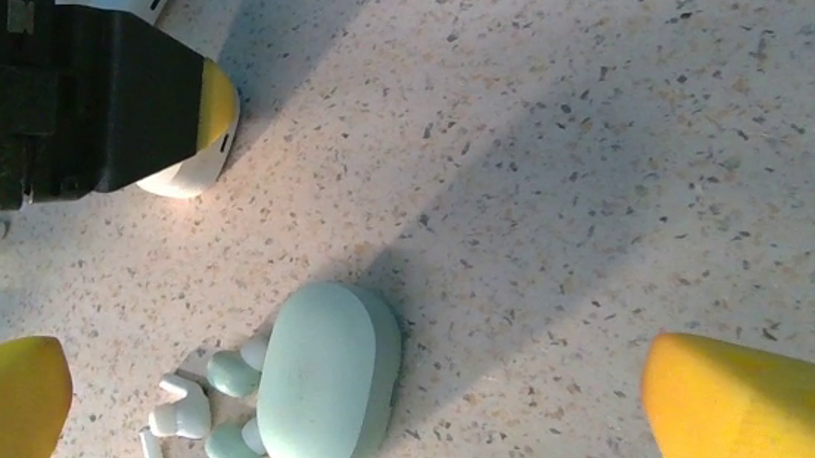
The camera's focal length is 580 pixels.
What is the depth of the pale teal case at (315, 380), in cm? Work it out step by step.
Physical size ~ 4.3 cm
Edges: (260, 370), (392, 396)
Size in the image = sqrt((392 - 260)**2 + (396 - 370)**2) = 135 px
Depth = focal length * physical size / size in the image = 580 * 4.3 / 135 = 18.5 cm
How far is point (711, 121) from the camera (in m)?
0.161
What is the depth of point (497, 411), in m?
0.170
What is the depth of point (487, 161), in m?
0.193
